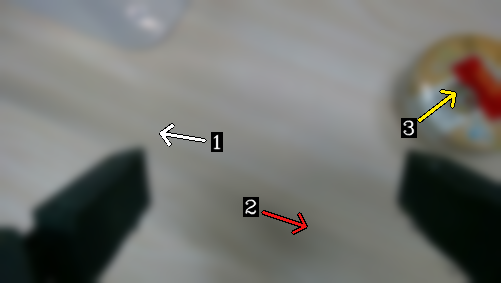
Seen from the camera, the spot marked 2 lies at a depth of 14.6 cm.
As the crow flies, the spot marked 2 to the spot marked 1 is 10.2 cm.
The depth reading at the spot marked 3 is 14.1 cm.
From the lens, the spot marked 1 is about 15.8 cm away.
